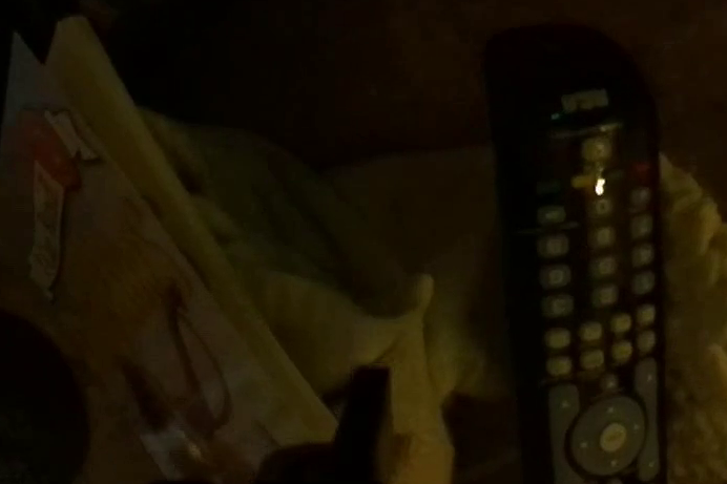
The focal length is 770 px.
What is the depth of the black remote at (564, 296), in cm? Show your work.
Physical span ~ 4.7 cm
Endpoints: (504, 301), (665, 288)
Apparent span = sqrt((665 - 504)**2 + (301 - 288)**2) = 162 px
Depth = focal length * physical span / apparent span = 770 * 4.7 / 162 = 22.3 cm
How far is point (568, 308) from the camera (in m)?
0.209
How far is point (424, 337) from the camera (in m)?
0.218
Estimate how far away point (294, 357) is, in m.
0.208
